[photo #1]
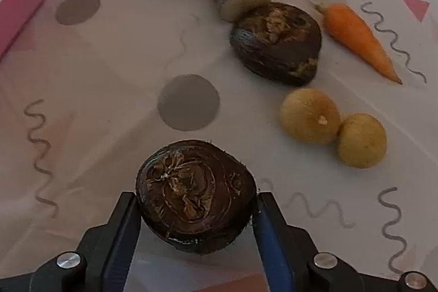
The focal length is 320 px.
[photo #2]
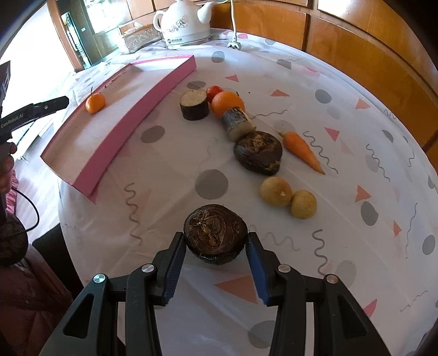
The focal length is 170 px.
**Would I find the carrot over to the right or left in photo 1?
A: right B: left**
A

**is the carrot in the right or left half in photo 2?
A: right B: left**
A

